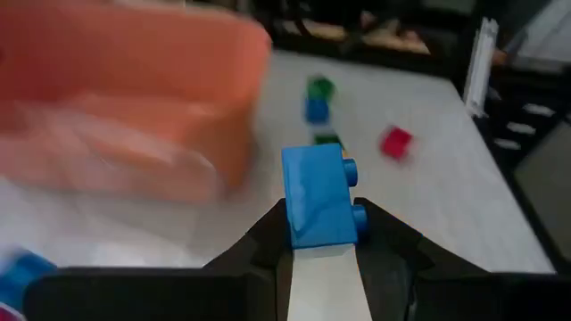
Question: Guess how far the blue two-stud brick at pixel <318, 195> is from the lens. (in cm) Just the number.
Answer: 8.8

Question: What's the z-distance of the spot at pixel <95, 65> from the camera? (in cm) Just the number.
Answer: 35.6

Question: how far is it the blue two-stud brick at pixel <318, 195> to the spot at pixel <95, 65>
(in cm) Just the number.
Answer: 38.8

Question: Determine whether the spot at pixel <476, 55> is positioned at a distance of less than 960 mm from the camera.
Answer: Yes.

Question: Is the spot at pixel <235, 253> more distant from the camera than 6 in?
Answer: No.

